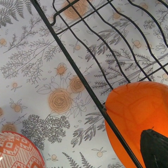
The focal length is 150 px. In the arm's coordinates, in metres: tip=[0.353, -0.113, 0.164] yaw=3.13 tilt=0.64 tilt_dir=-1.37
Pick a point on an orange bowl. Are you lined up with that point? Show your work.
Orange bowl: at (158, 119)
Where the gripper would land, going straight down: (83, 122)
Error right in the picture ≈ 0.073 m
Error up in the picture ≈ 0.009 m
Picture right, in the arm's axes = (cos(yaw), sin(yaw)) = (cos(3.13), sin(3.13)) = (-1.000, 0.012)
Picture up, in the arm's axes = (-sin(yaw), cos(yaw)) = (-0.012, -1.000)
Move = error right × picture right + error up × picture up = 0.073 × (-1.000, 0.012) + 0.009 × (-0.012, -1.000) = (-0.073, -0.008) m
Goal = tip + move = (0.353, -0.113) + (-0.073, -0.008) = (0.280, -0.121) m
Length of the move = √((-0.073)² + (-0.008)²) = 0.073 m
Lined up (within 0.02 m)? 0.073 ≥ 0.02, so no
